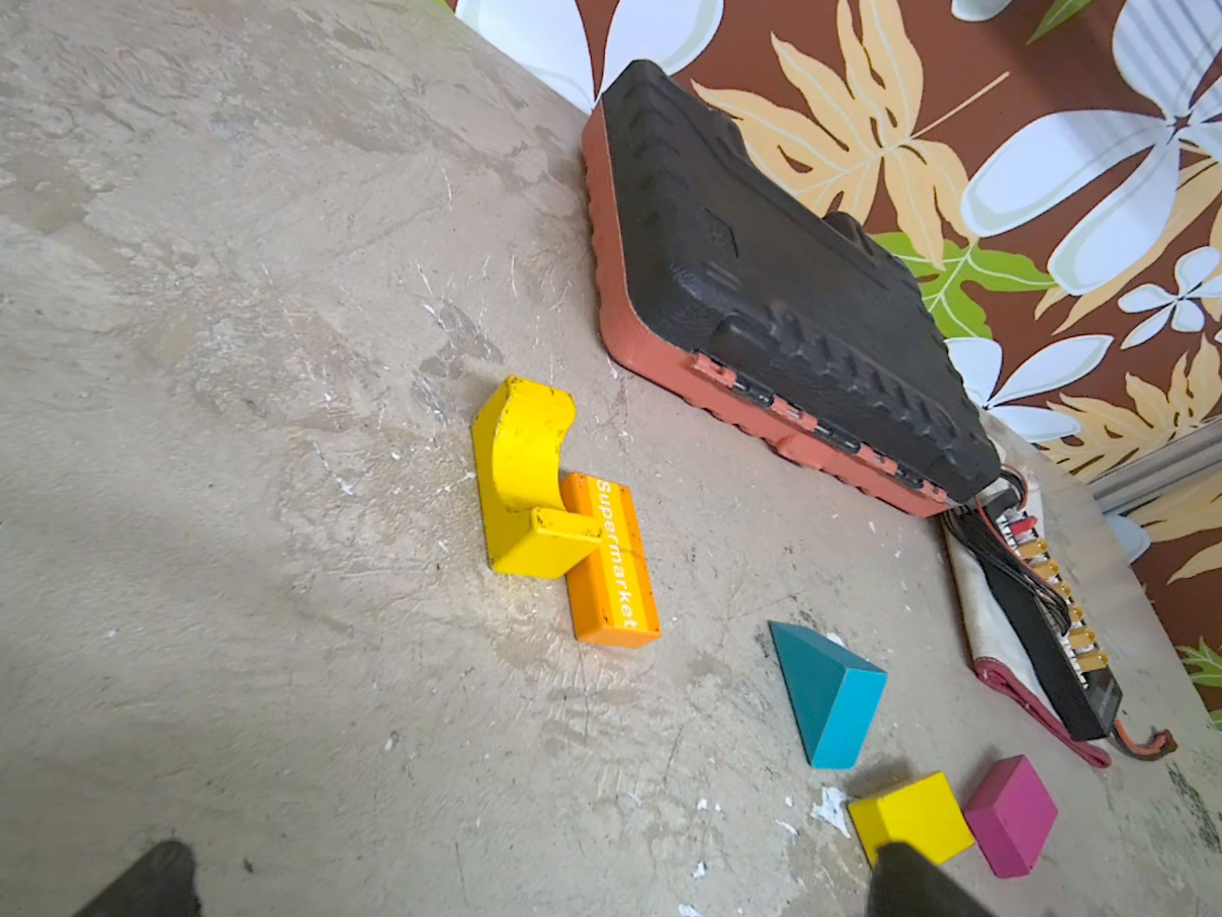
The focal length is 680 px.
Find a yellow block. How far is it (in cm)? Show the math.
Pixel: (539, 537)
Opposite edges: (520, 378), (550, 577)
Size in pixels = √((550 - 520)² + (577 - 378)²) = 201 px
Actual size ≈ 6.5 cm
Distance = focal length × actual size / size in pixels = 680 × 6.5 / 201 = 22.0 cm
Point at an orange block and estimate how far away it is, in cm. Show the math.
Pixel: (613, 604)
Opposite edges: (590, 476), (621, 646)
Size in pixels = √((621 - 590)² + (646 - 476)²) = 173 px
Actual size ≈ 6.0 cm
Distance = focal length × actual size / size in pixels = 680 × 6.0 / 173 = 23.6 cm
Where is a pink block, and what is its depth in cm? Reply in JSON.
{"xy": [1012, 807], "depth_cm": 31.4}
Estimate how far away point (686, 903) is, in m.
0.209
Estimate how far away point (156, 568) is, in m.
0.168
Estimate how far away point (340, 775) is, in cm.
17.0
